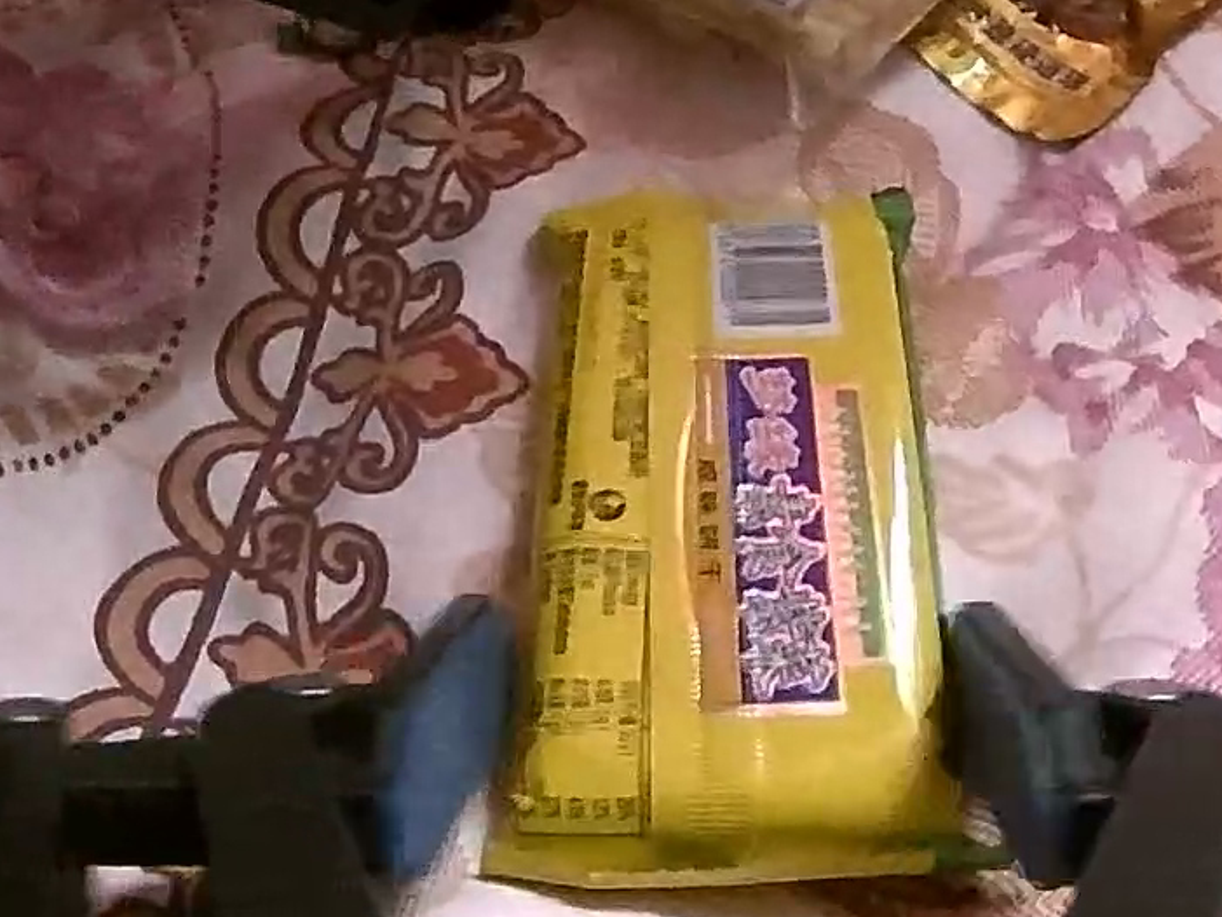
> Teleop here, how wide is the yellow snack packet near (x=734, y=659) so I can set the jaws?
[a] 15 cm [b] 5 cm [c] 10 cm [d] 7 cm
[b]
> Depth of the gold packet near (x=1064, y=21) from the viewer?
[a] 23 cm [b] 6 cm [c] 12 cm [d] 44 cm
[a]
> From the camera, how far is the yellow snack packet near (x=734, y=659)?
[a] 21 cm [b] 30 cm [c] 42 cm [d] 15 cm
[d]
